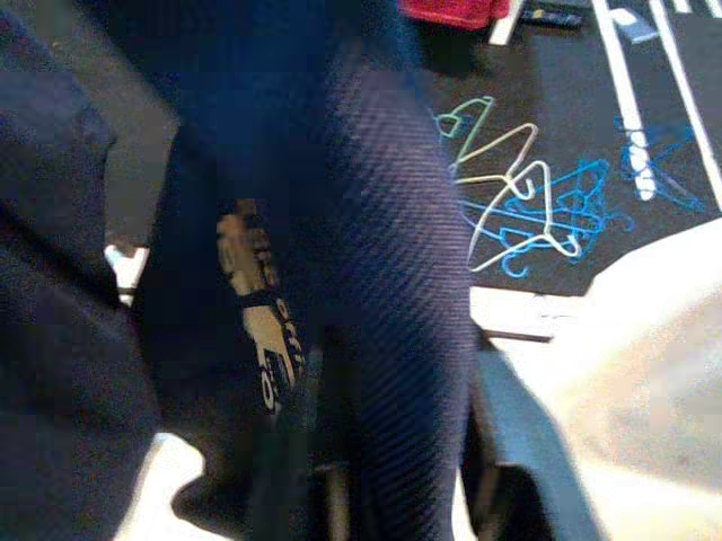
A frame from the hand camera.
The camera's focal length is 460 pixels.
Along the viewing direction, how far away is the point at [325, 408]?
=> Approximately 68mm
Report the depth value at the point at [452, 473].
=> Approximately 70mm
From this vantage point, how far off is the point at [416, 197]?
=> Approximately 67mm
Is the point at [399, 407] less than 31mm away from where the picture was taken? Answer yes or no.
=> No
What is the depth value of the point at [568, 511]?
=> Approximately 61mm
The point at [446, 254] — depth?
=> Approximately 67mm
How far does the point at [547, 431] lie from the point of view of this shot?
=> Approximately 67mm
